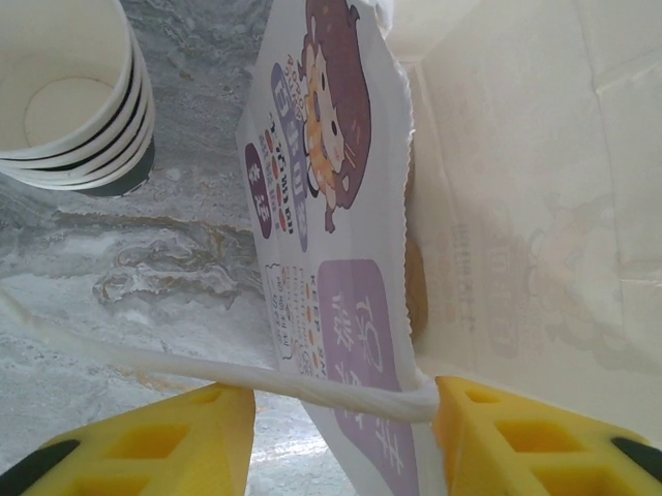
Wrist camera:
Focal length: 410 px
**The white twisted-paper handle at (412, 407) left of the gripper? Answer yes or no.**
No

